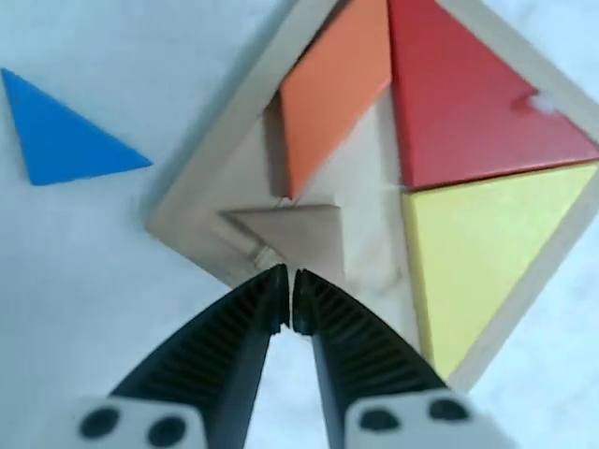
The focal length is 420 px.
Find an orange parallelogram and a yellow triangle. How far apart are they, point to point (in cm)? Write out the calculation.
Orange parallelogram: pixel (337, 85), depth: about 12.6 cm
Yellow triangle: pixel (476, 252), depth: about 13.8 cm
Difference in the image plane: about 6.9 cm
Depth difference = 13.8 - 12.6 = 1.2 cm
Straight-line distance = sqrt(difference in the image plane^2 + depth difference^2) = sqrt(6.9^2 + 1.2^2) = 7.0 cm
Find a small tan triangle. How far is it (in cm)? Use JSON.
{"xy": [294, 235], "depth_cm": 13.5}
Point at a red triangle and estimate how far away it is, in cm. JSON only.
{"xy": [460, 102], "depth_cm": 13.2}
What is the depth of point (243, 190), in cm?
13.3
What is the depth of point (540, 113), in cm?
13.5
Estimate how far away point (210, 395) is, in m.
0.08
